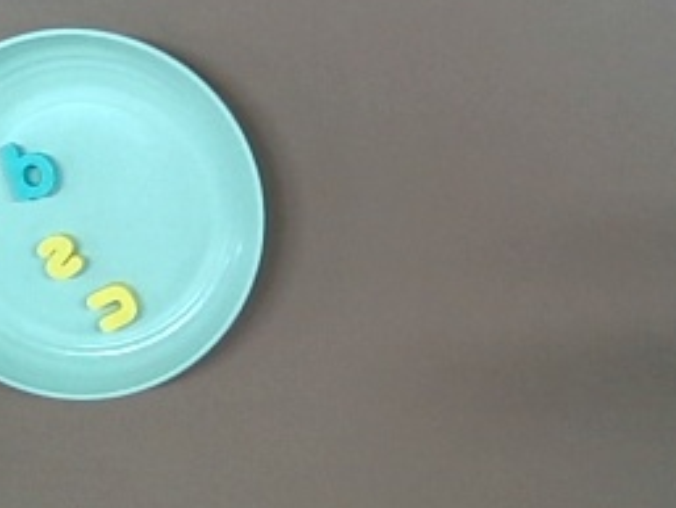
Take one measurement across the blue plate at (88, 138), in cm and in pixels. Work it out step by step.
Real size ~ 19.9 cm
Edges: (77, 30), (77, 398)
Apparent size = 398 - 30 = 368 px
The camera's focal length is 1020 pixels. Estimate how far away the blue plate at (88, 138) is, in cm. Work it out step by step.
Depth = focal length * real size / apparent size = 1020 * 19.9 / 368 = 55.2 cm
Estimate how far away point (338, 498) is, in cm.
58.6
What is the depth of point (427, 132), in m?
0.56
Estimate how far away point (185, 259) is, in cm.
55.8
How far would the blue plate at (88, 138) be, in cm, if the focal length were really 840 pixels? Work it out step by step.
Depth = focal length * real size / apparent size = 840 * 19.9 / 368 = 45.4 cm
